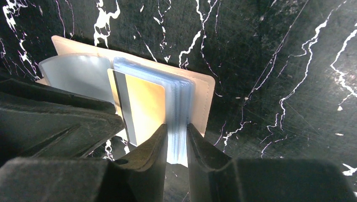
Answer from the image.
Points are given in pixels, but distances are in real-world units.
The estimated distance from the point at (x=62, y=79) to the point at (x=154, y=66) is 7.8cm.
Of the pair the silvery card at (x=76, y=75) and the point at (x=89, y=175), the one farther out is the silvery card at (x=76, y=75).
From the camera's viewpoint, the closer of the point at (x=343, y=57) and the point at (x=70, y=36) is the point at (x=343, y=57).
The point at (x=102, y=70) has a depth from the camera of 15.7cm.
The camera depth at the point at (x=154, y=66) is 14.0cm.
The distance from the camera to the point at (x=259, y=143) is 13.3cm.
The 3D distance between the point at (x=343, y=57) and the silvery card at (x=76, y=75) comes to 17.7cm.
